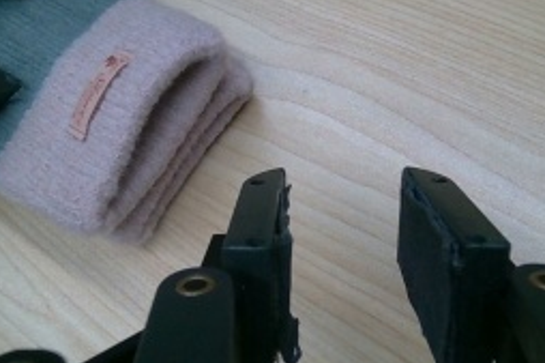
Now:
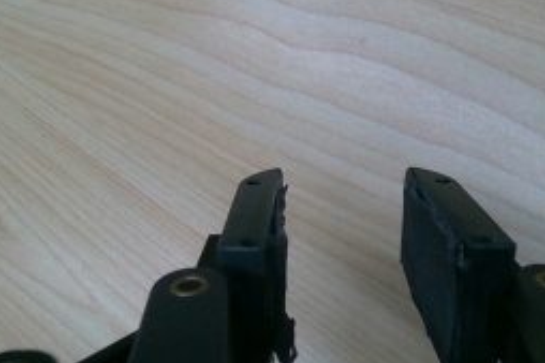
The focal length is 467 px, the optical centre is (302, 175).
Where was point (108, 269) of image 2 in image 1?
[65, 281]
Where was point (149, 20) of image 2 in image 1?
hidden
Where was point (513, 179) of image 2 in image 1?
hidden
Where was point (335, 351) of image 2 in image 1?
hidden
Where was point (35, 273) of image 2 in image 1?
out of view
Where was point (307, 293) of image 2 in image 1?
hidden
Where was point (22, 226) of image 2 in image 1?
out of view
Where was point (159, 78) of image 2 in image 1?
hidden
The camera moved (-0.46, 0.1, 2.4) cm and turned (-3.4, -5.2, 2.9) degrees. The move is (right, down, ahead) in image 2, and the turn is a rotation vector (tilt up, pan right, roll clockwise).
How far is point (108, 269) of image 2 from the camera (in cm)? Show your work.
In image 1: (65, 281)
Lens distortion: small
With the camera's turn undone = (65, 281) rotated by (3.4, 5.2, -2.9) degrees = (123, 259)
Parallax in x = 123 - 108 = 15 px
Pixels from centre = 123 - 302 = -179 px
Depth = (focal length · move right - pixels from centre · move ahead) / parallax = (467 · (-0.46) - (-179) · 2.4) / 15 = (-214.82 - (-429.6)) / 15 = 214.78 / 15 = 14.3 cm
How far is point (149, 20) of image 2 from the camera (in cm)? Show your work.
In image 1: hidden, so can't triangulate
Depth ≈ 17.5 cm
